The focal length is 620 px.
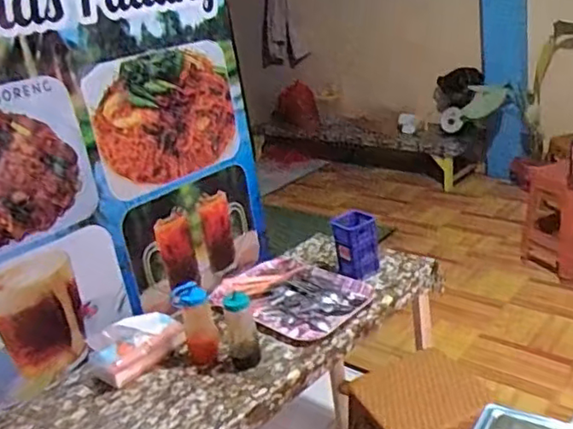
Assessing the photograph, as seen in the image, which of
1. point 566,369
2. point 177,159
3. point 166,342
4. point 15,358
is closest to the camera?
point 166,342

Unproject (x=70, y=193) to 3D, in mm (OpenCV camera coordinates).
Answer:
(-645, -64, 1913)

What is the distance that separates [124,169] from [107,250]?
26.5 centimetres

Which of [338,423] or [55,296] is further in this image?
[338,423]

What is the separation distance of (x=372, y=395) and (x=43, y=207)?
1.09 m

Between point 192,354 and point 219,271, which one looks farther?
point 219,271

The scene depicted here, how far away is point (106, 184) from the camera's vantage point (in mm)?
1994

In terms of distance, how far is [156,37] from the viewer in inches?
82.49

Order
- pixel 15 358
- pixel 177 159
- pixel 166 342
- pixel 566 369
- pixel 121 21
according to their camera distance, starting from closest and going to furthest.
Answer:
1. pixel 166 342
2. pixel 15 358
3. pixel 121 21
4. pixel 177 159
5. pixel 566 369

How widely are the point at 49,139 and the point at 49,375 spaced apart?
2.269ft

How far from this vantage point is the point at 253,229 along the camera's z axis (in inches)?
99.75

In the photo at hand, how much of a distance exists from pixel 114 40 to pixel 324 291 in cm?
104.5

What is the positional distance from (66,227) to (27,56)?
1.639 ft

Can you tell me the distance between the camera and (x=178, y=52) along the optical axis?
2171mm

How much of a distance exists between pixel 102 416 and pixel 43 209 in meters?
0.74

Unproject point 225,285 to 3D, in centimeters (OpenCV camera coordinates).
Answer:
(-17.5, 20.4, 179.8)

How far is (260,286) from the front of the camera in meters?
1.76

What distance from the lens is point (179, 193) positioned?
222.5 centimetres

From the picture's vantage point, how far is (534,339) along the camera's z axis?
8.668 feet

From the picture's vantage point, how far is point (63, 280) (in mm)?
1898

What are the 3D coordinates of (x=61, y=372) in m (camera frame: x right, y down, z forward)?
(-0.667, 0.472, 1.910)

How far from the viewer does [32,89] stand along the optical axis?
1799 millimetres
